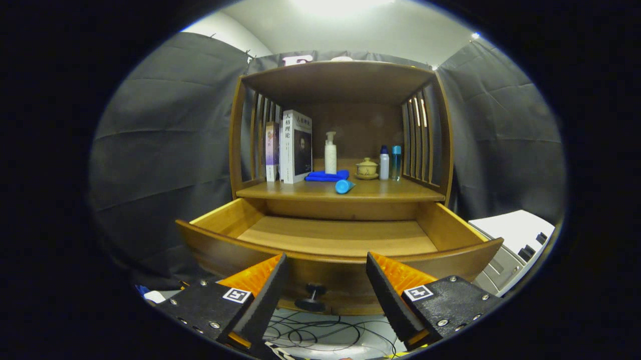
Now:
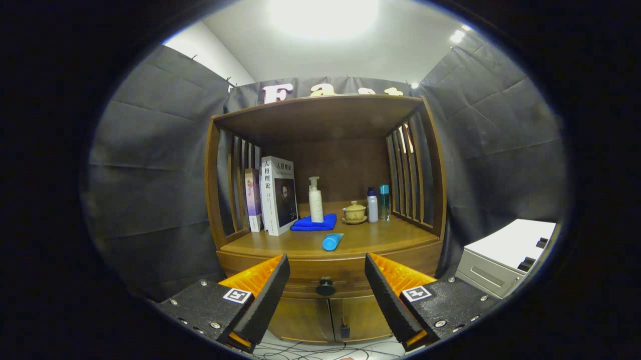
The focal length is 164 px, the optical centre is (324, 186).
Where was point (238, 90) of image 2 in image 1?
[258, 60]
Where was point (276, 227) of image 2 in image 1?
[291, 175]
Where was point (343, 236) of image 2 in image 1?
[355, 185]
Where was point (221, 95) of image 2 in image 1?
[240, 65]
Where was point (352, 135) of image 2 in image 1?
[370, 99]
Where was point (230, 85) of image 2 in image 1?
[249, 56]
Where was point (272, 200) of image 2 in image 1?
[290, 149]
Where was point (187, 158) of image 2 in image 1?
[205, 121]
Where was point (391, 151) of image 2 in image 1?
[406, 117]
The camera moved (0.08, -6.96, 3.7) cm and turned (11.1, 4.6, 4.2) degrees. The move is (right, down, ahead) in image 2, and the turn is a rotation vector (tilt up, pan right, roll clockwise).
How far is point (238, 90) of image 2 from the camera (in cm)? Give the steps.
In image 1: (258, 60)
Lens distortion: too large to triangulate
Depth ≈ 108.9 cm
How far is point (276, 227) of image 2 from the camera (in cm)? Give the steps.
In image 1: (291, 175)
Lens distortion: too large to triangulate
Depth ≈ 44.9 cm
